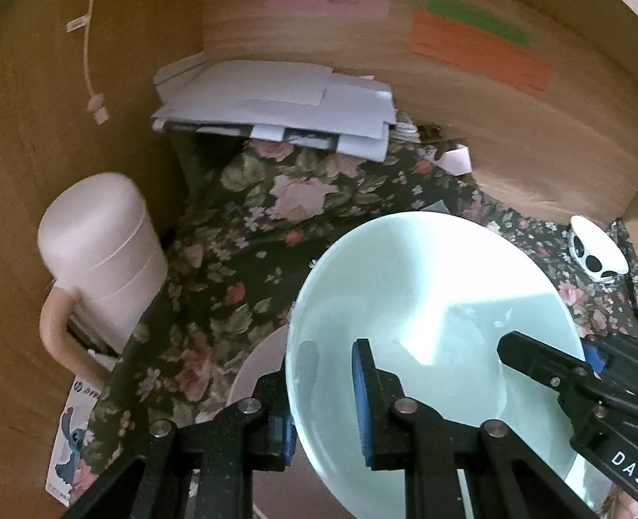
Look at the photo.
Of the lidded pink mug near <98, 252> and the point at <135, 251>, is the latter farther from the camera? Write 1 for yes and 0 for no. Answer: 1
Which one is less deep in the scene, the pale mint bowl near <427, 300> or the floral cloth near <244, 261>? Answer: the pale mint bowl
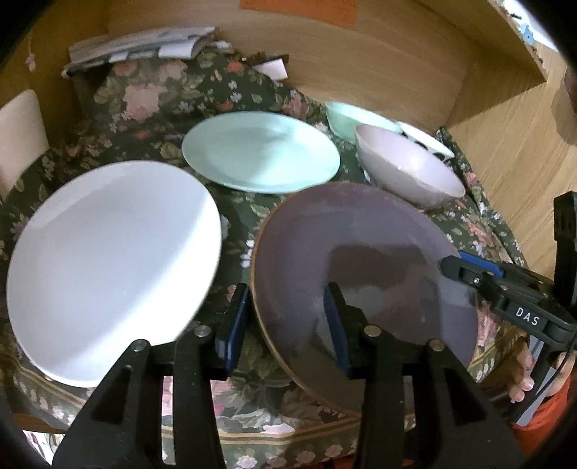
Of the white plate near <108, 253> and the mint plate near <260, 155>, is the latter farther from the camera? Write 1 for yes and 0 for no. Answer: 1
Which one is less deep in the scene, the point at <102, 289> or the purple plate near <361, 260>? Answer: the point at <102, 289>
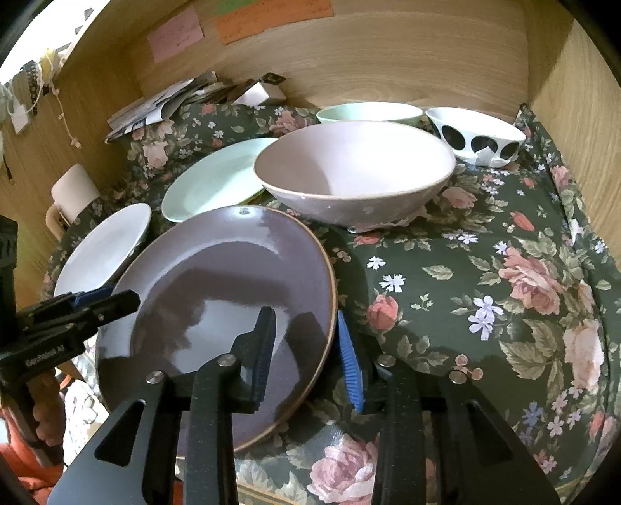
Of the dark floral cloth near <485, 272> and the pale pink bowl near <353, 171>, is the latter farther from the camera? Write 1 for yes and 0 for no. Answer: 1
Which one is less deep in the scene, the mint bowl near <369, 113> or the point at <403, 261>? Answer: the point at <403, 261>
